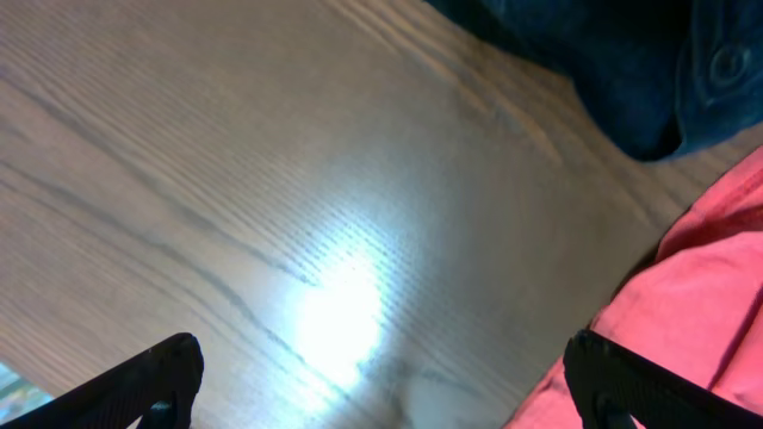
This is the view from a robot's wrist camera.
### how far left or right do the fingers have to go to be in line with the red cloth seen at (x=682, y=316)
Tell me briefly.
For the red cloth: 21.7 cm to the right.

### Say whether the dark navy denim garment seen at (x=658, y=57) is less than 40 cm from the pincer tips. (Y/N)
Y

### How much farther forward along the gripper's pointing direction is the red cloth than the fingertips? Tell me briefly.
Roughly 14.7 cm.

